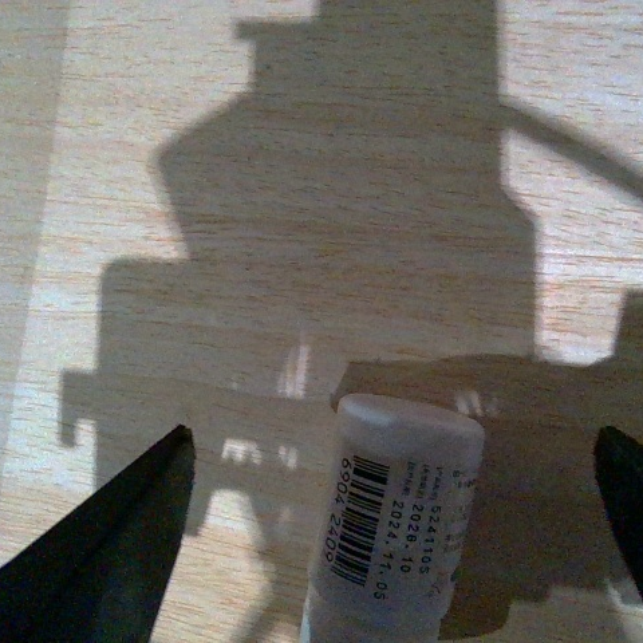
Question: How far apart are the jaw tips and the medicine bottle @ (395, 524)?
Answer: 1.4 centimetres

